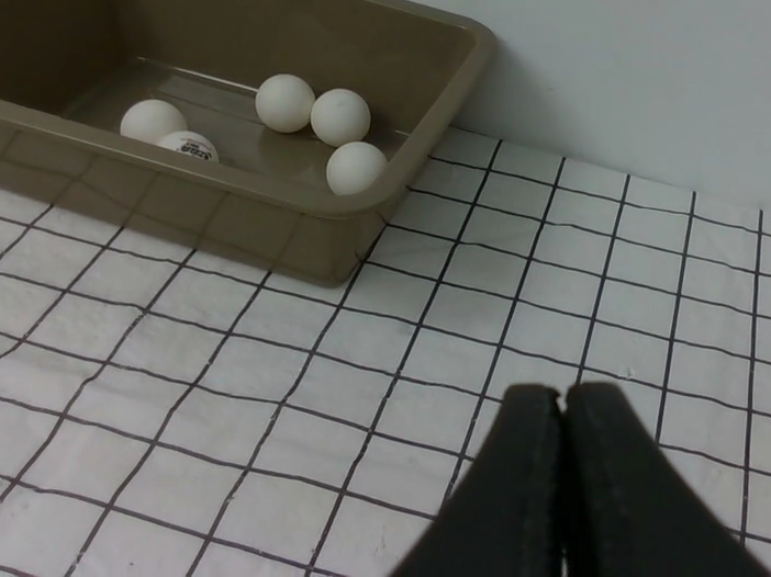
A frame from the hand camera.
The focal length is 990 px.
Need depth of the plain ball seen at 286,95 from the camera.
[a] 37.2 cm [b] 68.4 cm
[b] 68.4 cm

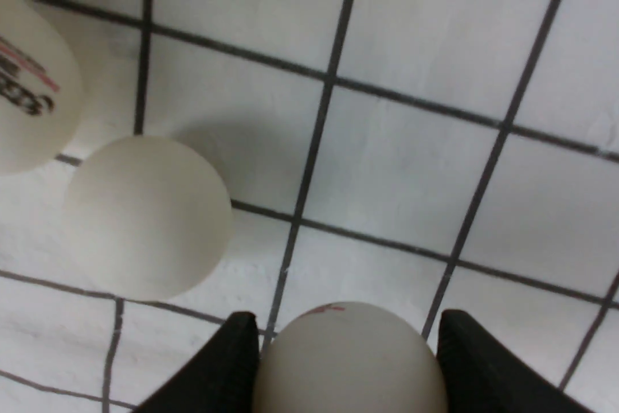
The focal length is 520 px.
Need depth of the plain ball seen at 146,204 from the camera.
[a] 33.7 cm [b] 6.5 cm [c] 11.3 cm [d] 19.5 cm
[c] 11.3 cm

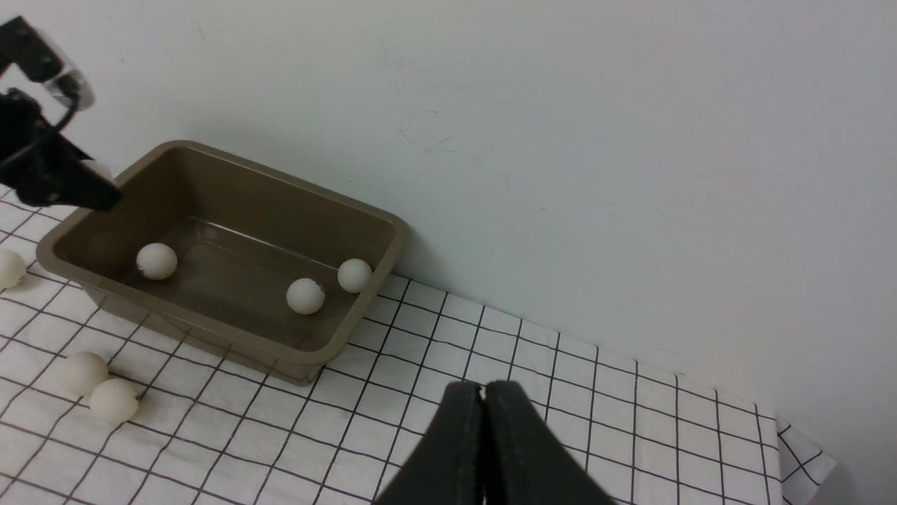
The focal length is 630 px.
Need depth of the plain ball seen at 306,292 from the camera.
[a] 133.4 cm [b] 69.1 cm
[b] 69.1 cm

